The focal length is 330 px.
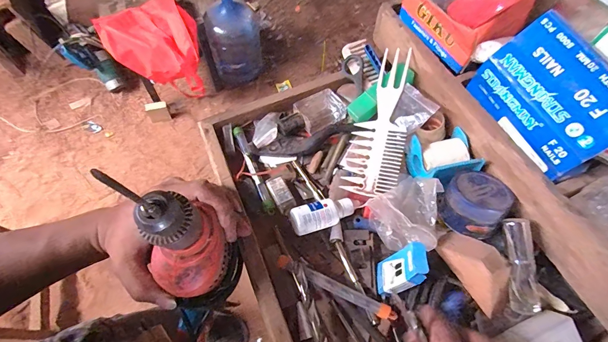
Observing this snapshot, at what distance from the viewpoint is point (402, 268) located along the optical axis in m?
0.324

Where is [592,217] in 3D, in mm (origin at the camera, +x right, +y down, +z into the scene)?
(252, 40, 290)

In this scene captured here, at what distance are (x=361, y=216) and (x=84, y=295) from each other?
130.3cm

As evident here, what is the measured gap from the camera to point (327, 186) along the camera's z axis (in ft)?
1.363

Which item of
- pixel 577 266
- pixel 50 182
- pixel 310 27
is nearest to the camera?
pixel 577 266

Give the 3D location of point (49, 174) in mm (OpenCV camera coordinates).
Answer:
(-1127, 14, 1476)

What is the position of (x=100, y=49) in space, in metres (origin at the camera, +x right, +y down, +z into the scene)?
(-0.961, -0.573, 1.574)

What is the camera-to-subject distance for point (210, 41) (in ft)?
5.238

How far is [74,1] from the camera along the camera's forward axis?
5.429 feet

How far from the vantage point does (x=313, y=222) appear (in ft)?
1.175

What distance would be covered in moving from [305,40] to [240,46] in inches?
21.24

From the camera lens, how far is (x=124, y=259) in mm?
308

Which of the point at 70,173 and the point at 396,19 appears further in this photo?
the point at 70,173

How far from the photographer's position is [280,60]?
203.5 cm

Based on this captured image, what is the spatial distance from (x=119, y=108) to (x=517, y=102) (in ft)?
6.184

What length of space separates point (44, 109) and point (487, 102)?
1953 mm

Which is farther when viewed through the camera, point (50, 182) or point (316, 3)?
point (316, 3)

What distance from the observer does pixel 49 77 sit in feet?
5.370

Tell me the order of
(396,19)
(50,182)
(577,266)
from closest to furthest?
(577,266) → (396,19) → (50,182)

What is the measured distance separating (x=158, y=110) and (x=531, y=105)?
1.736 m

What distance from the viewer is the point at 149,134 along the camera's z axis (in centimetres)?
168.9

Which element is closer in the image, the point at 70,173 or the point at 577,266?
the point at 577,266

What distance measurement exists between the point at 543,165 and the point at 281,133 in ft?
0.937
